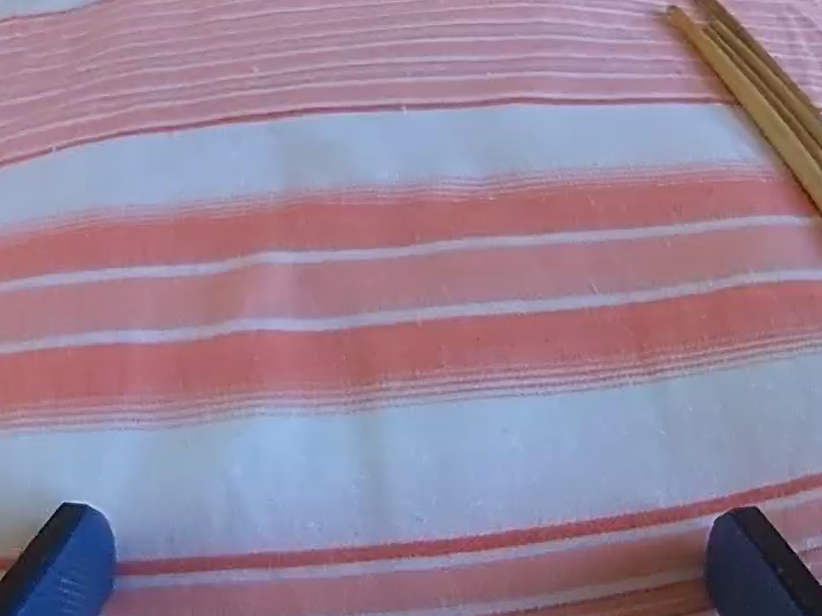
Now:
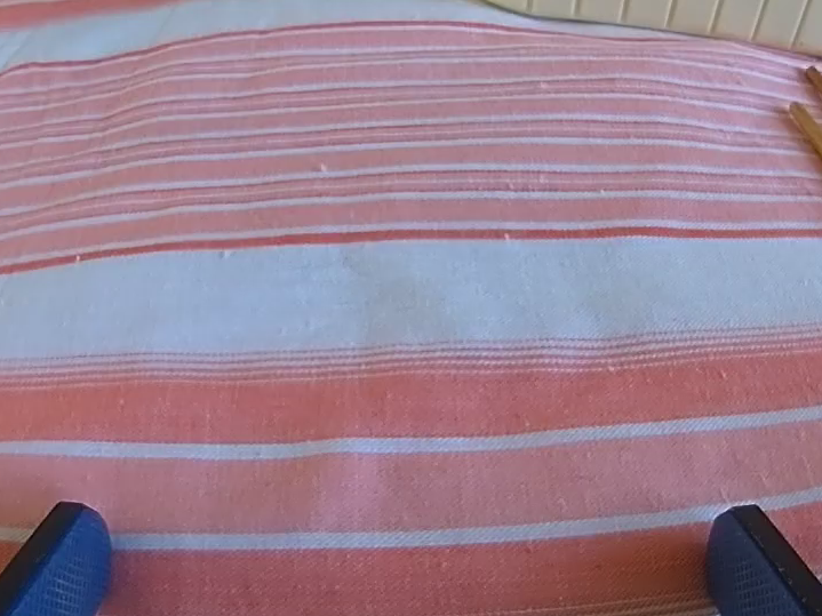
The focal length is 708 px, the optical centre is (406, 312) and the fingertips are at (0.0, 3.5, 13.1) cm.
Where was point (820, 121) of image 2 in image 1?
[695, 20]
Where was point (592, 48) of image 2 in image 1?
out of view
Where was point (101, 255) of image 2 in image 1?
[74, 144]
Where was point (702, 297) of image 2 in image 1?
[573, 143]
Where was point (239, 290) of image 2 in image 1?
[185, 157]
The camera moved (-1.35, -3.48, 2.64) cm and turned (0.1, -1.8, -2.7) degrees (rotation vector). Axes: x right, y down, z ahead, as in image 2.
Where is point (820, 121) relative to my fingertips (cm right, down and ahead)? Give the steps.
In image 1: (695, 20)
Lens distortion: too large to triangulate
Estimated depth: about 17.3 cm
Right of the camera: about 11.9 cm
Down from the camera: about -5.5 cm
From the fingertips = (right, down, depth) - fingertips = (11.9, -5.5, 17.3) - (0.0, 3.5, 13.1) = (11.9, -9.0, 4.2) cm
Between the fingers? no
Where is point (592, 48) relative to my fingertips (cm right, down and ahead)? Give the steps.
In image 1: out of view, so can't triangulate
Estimated depth: about 18.6 cm
Right of the camera: about 5.3 cm
Down from the camera: about -7.5 cm
From the fingertips = (right, down, depth) - fingertips = (5.3, -7.5, 18.6) - (0.0, 3.5, 13.1) = (5.3, -11.0, 5.5) cm
Between the fingers? no
